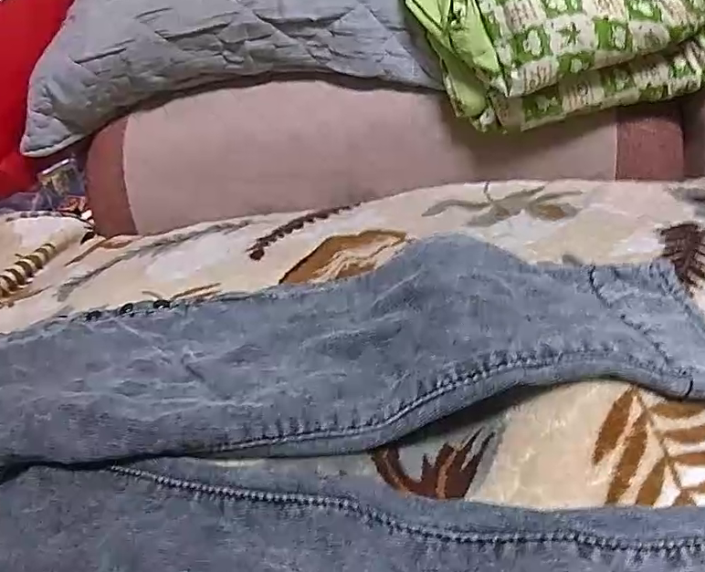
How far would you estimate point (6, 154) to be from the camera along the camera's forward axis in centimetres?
71.9

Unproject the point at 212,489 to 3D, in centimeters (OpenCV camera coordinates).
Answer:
(-6.8, 9.2, 24.7)

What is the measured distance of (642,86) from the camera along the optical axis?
55.7 centimetres

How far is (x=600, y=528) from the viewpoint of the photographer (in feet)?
0.603

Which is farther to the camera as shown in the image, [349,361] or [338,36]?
[338,36]

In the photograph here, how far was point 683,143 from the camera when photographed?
61.8 cm

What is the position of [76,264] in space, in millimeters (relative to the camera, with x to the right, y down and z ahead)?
(-337, -47, 635)

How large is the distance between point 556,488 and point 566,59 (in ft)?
1.528

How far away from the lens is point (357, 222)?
0.565 meters

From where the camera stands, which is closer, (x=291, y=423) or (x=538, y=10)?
(x=291, y=423)

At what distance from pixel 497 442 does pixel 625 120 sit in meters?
0.519

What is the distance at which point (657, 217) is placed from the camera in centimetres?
48.9

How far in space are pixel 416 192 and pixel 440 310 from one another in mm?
373

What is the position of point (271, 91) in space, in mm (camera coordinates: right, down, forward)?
(-105, -249, 676)

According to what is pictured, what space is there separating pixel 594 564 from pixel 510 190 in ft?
1.617

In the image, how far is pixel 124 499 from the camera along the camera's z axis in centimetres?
25.2

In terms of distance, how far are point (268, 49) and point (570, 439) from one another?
0.588 metres

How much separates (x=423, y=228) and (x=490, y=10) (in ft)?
0.846

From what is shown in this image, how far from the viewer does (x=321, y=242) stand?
517mm

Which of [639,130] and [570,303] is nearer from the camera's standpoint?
[570,303]

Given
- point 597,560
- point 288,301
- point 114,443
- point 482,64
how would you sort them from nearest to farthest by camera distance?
point 597,560 < point 114,443 < point 288,301 < point 482,64

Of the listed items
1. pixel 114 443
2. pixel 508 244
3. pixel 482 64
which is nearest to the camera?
pixel 114 443

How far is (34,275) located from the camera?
0.645 m
